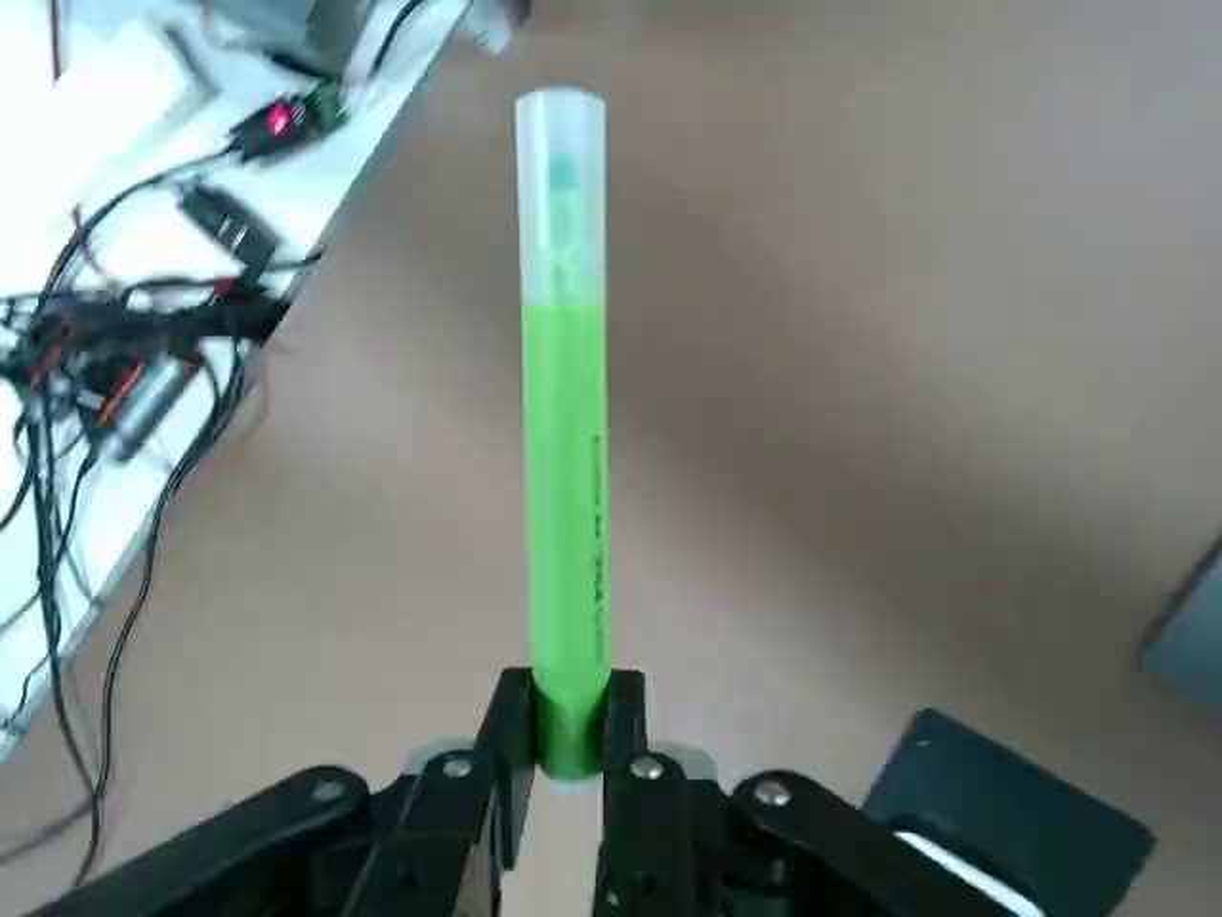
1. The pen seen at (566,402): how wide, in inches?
0.6 inches
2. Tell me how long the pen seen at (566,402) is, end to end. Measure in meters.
0.125 meters
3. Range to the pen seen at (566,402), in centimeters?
13.3 centimeters
